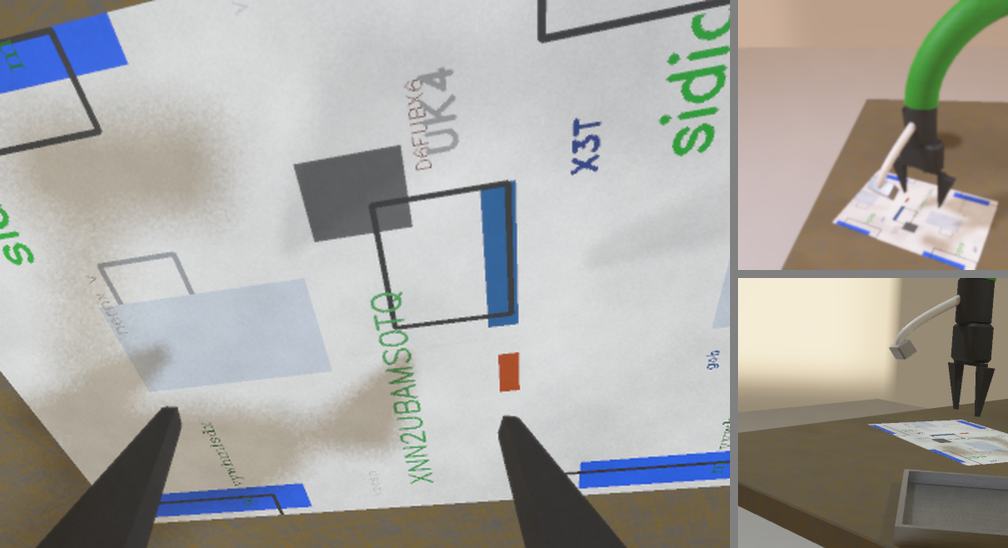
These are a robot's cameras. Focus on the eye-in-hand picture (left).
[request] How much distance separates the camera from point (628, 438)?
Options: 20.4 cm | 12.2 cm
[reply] 20.4 cm
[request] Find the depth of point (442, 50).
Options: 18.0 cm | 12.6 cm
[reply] 12.6 cm
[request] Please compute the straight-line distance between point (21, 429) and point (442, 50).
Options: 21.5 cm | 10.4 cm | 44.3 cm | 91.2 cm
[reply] 21.5 cm
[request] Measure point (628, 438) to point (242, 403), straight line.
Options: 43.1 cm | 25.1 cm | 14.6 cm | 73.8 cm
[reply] 14.6 cm
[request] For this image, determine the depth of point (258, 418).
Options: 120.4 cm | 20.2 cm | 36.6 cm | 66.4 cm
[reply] 20.2 cm
